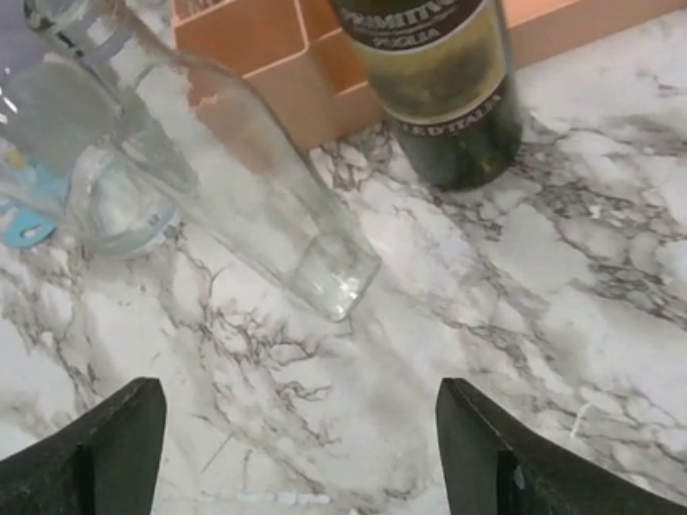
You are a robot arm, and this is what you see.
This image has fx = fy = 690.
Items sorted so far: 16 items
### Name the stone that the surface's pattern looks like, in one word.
Marble

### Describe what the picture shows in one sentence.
A gripper's two dark fingers reach over a marbled surface holding a clear glass bottle, a dark green labelled bottle, a clear glass vessel and an orange container.

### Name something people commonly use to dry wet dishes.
A dish towel

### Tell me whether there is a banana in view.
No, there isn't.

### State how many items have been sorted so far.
So far, 16 items have been sorted.

### Say the depth of the point at (208, 158).
Close to 278 millimeters.

### The spot at (612, 511) is it farther from camera than the spot at (450, 225)? (yes/no)
No.

